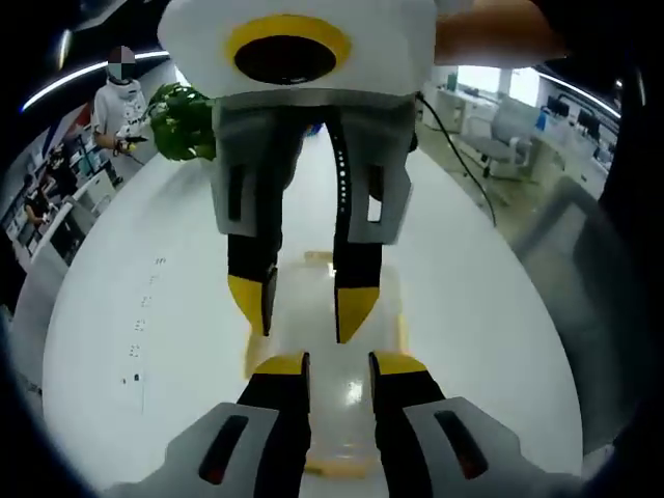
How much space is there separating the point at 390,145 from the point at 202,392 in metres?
0.269

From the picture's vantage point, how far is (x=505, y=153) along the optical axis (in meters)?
1.234

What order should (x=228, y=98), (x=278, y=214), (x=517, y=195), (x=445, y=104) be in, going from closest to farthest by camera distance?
(x=228, y=98)
(x=278, y=214)
(x=517, y=195)
(x=445, y=104)

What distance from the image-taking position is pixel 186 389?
0.163 metres

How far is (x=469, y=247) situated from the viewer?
0.294 metres

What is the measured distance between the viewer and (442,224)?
1.084ft

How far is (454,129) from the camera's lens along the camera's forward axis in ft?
9.281

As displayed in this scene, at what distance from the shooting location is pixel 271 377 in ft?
0.255

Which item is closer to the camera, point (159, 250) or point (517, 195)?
point (159, 250)

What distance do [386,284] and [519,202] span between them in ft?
7.547

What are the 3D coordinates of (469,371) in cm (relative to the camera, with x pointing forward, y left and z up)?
(17.6, -13.8, -12.9)

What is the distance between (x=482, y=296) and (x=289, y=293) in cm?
24.5

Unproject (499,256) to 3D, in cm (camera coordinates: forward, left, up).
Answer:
(27.9, -25.3, -1.1)

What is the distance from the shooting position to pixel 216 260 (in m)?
0.290

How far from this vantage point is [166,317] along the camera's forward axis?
0.222m

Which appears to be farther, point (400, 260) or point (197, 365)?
point (400, 260)

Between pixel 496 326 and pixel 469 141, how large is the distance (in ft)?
5.814

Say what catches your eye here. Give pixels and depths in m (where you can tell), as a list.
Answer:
- yellow latch (256, 354): 0.202 m
- person (115, 104)
- potted green plant (178, 122): 0.349 m
- clear plastic food container (325, 311)
- white tabletop (145, 292)
